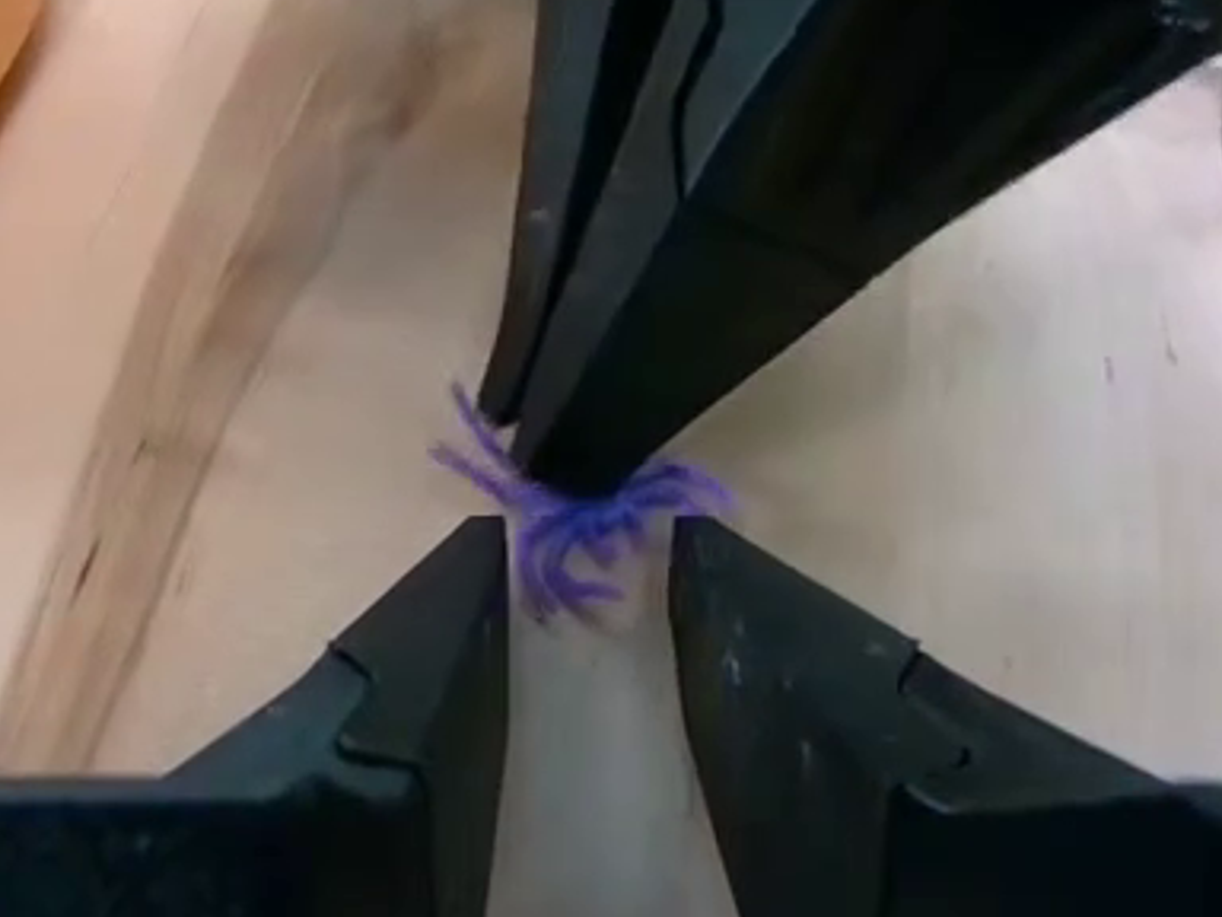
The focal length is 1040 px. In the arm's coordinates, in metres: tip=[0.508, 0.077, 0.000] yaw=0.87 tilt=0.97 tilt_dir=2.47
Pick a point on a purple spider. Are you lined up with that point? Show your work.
Purple spider: pixel (564, 511)
Where the gripper would land if lowered vertically: (593, 575)
Offset right in the image ≈ -0.003 m
Offset up in the image ≈ 0.008 m
Image right, in the arm's axes = (cos(yaw), sin(yaw)) = (cos(0.87), sin(0.87)) = (0.645, 0.764)
Image up, in the arm's axes = (-sin(yaw), cos(yaw)) = (-0.764, 0.645)
Move = offset right × image right + offset up × image up = -0.003 × (0.645, 0.764) + 0.008 × (-0.764, 0.645) = (-0.008, 0.003) m
Goal = tip + move = (0.508, 0.077) + (-0.008, 0.003) = (0.500, 0.080) m
Distance to move = √((-0.008)² + 0.003²) = 0.009 m
Lined up (within 0.02 m)? 0.009 < 0.02, so yes
